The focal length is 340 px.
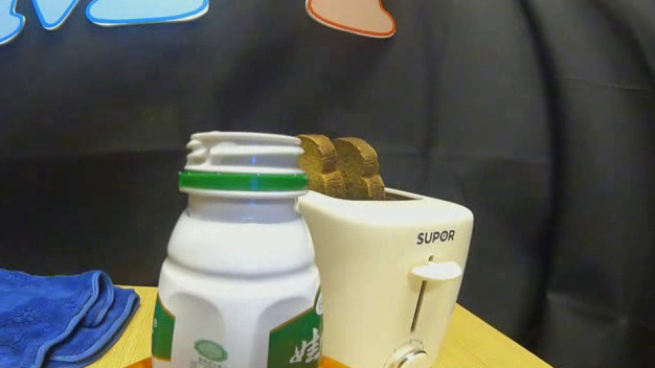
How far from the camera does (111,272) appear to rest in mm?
342

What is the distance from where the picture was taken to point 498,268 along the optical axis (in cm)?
56.0

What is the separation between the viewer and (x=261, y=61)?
38.0 centimetres

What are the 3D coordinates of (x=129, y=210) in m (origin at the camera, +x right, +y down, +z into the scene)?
(-0.231, 0.033, 0.340)

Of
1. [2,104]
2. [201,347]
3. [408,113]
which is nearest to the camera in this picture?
[201,347]

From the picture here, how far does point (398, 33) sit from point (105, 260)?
0.56 meters

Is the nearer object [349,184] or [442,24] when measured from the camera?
[349,184]

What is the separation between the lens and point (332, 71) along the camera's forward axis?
42.6cm

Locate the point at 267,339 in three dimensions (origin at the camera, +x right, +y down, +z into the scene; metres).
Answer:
(-0.013, 0.046, 0.077)

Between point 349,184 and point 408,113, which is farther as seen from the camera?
point 408,113

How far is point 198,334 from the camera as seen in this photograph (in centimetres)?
7.4

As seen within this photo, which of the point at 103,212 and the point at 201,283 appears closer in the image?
the point at 201,283

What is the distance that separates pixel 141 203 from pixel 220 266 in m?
0.33

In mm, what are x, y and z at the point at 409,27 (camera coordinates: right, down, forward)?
(149, -280, 473)

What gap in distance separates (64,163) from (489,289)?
71.9 centimetres

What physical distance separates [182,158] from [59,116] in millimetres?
166

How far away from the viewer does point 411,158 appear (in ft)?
1.61

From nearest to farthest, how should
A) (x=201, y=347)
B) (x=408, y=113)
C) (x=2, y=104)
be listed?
(x=201, y=347) < (x=2, y=104) < (x=408, y=113)

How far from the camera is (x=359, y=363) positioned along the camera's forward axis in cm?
20.1

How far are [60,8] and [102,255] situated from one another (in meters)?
0.38

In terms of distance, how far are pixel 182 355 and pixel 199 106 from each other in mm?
340

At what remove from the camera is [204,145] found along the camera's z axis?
0.285ft

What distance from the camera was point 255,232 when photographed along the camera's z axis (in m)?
0.08
